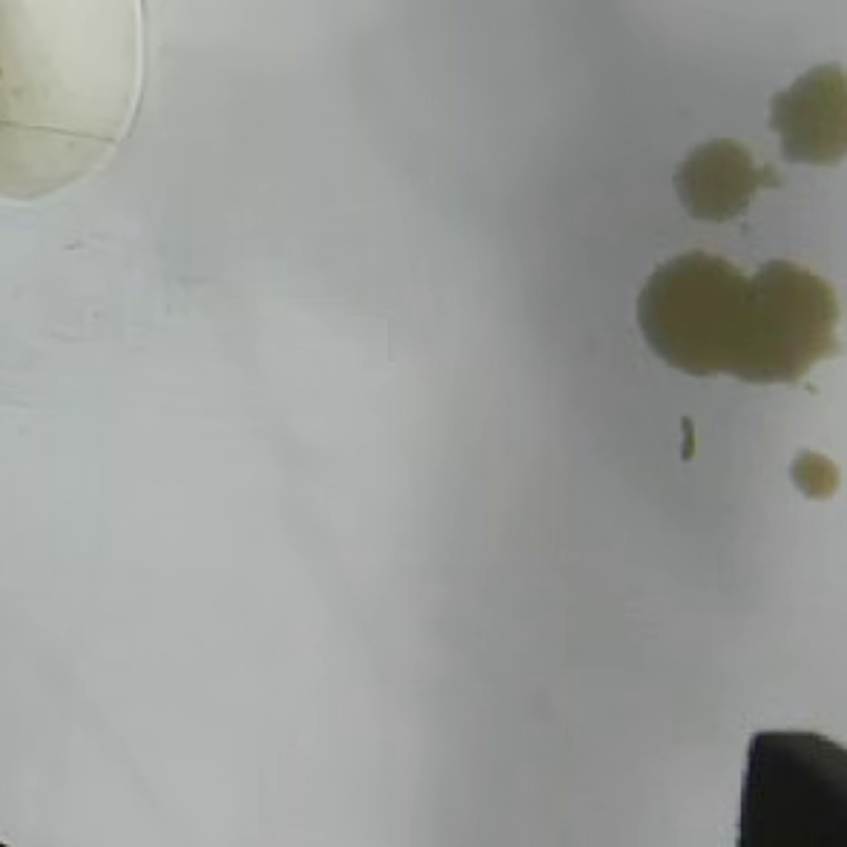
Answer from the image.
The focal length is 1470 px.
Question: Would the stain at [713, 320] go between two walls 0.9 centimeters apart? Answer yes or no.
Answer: No.

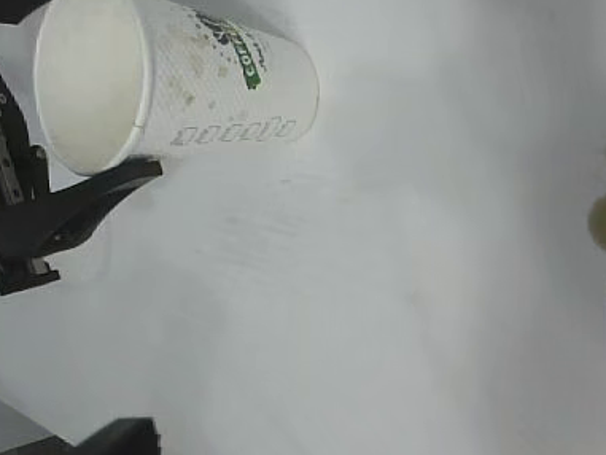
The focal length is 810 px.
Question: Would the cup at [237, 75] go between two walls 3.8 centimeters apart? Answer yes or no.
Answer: No.

